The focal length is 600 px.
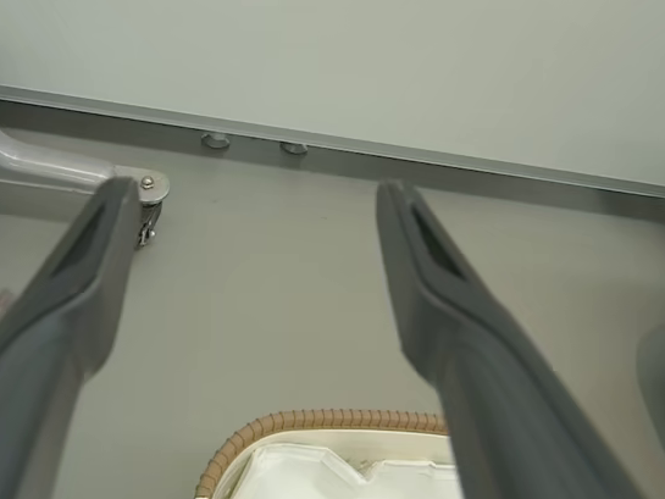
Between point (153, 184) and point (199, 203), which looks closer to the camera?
point (153, 184)

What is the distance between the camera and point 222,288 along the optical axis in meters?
0.633

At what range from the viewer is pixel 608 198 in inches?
36.27

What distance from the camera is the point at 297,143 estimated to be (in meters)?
0.721

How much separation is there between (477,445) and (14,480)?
2.02 inches

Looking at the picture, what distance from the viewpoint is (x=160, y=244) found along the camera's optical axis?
64.4 centimetres

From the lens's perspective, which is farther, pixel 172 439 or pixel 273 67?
pixel 273 67

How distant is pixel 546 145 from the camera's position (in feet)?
2.497

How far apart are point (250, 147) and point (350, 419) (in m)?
0.465

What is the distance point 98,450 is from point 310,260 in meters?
0.302

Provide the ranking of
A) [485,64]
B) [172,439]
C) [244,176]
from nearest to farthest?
[172,439], [485,64], [244,176]

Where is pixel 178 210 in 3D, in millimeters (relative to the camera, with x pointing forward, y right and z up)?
(681, -178, 45)

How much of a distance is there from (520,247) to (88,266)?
768mm

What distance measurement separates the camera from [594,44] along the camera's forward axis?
2.148 ft

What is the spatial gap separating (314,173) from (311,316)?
224mm

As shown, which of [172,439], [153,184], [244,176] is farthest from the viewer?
[244,176]

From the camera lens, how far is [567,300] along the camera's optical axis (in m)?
0.760

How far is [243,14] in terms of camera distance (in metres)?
0.581

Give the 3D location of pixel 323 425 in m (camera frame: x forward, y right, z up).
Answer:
(0.413, -0.007, -0.114)

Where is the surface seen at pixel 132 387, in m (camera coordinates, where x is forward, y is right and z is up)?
(0.537, -0.180, -0.125)

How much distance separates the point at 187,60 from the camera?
614 millimetres

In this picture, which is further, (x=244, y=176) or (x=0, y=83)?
(x=244, y=176)
